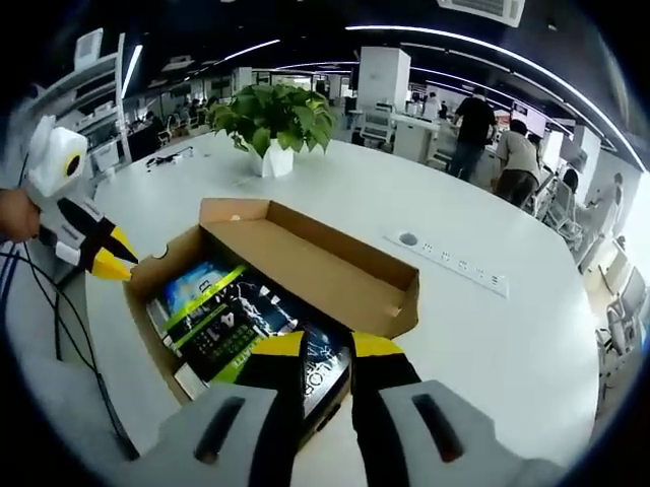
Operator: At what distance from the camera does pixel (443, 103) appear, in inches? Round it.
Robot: 167 in.
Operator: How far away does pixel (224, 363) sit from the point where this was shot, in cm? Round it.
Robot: 15 cm.
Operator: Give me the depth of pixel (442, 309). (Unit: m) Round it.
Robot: 0.29 m.
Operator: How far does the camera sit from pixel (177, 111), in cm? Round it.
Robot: 418 cm.
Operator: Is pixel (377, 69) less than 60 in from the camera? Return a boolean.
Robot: False
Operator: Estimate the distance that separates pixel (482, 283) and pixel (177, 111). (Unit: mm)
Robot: 7050 mm.
